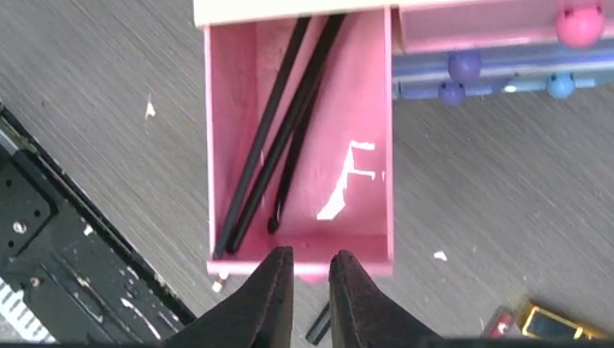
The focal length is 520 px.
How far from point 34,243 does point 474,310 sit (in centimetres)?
40.0

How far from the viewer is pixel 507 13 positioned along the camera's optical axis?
0.684 feet

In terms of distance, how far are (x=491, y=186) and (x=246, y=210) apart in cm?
24.7

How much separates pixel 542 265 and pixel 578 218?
46 millimetres

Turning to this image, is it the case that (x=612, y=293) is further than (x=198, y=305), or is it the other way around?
(x=198, y=305)

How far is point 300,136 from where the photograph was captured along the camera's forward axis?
0.269 m

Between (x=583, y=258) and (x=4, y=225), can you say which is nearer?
(x=583, y=258)

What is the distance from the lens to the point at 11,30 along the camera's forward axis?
0.494 metres

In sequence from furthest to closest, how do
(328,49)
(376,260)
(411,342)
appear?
(328,49), (376,260), (411,342)

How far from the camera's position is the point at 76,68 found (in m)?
0.481

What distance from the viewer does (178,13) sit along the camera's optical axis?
0.462m

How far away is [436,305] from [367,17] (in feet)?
0.856

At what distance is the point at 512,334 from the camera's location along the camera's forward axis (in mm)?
408

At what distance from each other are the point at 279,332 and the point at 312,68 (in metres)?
0.162

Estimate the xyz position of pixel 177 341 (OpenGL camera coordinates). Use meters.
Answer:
(-0.020, -0.026, -0.081)

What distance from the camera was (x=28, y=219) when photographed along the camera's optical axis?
481mm

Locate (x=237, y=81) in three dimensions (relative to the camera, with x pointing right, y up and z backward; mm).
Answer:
(-32, 42, -242)

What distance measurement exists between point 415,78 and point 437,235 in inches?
5.39

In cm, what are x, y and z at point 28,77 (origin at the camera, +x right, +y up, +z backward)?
(-25.9, 8.9, -49.1)

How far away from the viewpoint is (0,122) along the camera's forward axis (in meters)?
0.495

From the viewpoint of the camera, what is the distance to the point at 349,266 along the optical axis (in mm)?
122

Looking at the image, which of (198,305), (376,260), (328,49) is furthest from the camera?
(198,305)
